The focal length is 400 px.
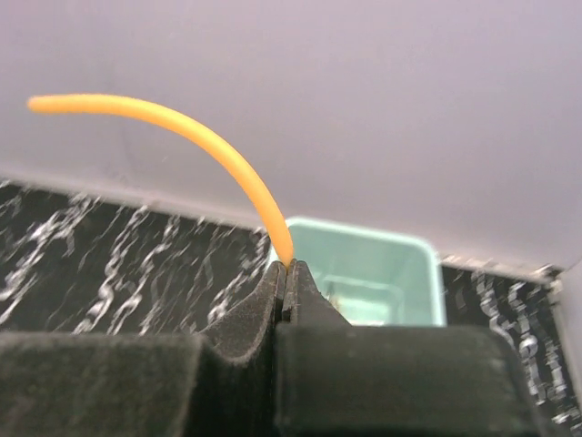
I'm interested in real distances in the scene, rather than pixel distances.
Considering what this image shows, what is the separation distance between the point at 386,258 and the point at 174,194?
1.284 feet

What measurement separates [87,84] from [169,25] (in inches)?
6.77

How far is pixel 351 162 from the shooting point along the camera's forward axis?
0.595m

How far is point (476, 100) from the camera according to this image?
48.7cm

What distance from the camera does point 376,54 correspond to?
469 mm

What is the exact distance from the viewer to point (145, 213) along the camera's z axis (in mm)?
699

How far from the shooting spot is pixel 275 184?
2.145 ft

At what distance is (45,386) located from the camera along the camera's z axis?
0.032 meters

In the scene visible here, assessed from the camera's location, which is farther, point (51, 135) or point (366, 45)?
point (51, 135)

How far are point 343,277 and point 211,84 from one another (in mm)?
332

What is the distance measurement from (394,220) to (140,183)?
44.9cm

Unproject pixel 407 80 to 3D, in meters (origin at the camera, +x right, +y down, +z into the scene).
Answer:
(0.146, -0.171, 0.485)

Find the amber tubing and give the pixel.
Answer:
(195, 137)

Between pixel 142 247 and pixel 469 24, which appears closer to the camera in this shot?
pixel 469 24

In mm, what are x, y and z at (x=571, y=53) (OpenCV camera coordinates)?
(315, -185, 426)

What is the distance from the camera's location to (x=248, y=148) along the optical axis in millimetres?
611

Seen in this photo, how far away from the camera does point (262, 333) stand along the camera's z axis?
0.254 feet

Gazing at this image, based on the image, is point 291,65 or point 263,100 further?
point 263,100
